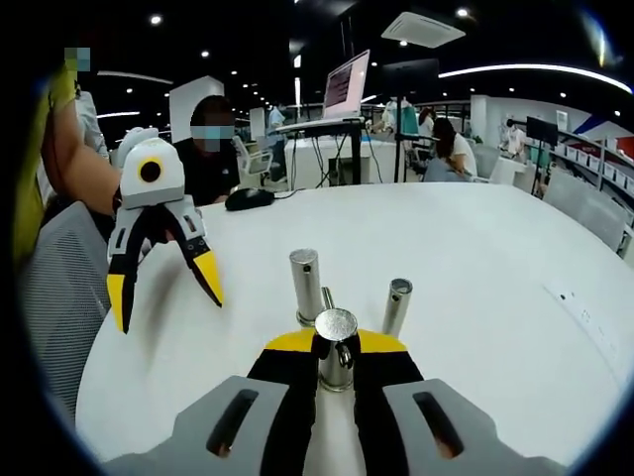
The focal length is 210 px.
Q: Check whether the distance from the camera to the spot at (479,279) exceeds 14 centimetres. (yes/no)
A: yes
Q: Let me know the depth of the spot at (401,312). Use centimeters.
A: 11.6 centimetres
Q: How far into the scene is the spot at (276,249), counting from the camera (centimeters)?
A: 27.5 centimetres
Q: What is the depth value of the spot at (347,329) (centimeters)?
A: 9.0 centimetres
